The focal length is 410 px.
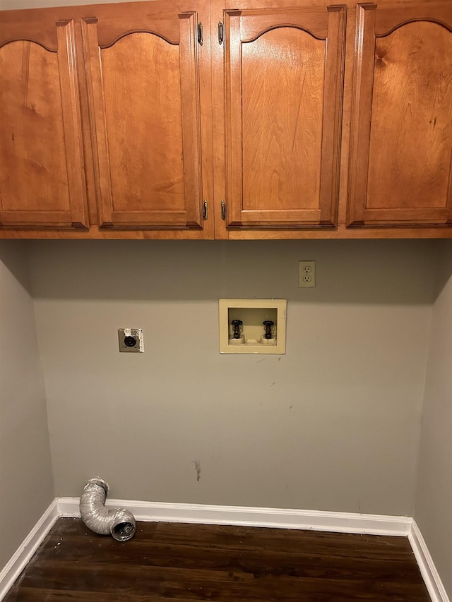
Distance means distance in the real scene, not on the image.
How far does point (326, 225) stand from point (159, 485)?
4.97 feet

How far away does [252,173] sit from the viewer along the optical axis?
141 centimetres

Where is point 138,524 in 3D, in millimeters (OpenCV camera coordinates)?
(-437, 1121, 2049)

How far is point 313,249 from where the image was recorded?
176 centimetres

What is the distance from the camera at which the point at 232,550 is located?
1.88 m

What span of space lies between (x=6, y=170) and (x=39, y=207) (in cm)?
18

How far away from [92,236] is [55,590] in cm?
148

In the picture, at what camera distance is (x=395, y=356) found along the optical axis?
182 cm

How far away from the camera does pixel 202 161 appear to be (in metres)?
1.42

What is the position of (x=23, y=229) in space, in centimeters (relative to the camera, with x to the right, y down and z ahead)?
(-76, -27, 154)

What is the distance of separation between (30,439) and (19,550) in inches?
18.5

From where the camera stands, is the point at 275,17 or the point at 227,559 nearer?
the point at 275,17

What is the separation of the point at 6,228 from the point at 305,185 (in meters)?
1.12

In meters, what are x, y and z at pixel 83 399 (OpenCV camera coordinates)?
(-0.70, 0.48, 2.00)

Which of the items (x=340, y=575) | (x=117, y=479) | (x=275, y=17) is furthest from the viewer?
(x=117, y=479)

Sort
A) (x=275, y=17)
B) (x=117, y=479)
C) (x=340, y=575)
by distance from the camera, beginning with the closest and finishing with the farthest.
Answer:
(x=275, y=17) → (x=340, y=575) → (x=117, y=479)

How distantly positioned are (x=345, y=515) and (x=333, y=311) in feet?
3.33

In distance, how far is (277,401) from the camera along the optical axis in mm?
1920

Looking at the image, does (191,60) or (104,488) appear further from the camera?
(104,488)

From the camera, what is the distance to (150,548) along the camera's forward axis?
190cm

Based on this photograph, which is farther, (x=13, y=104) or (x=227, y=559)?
(x=227, y=559)

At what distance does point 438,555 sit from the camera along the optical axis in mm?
1658

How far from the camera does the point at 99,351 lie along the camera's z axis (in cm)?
194
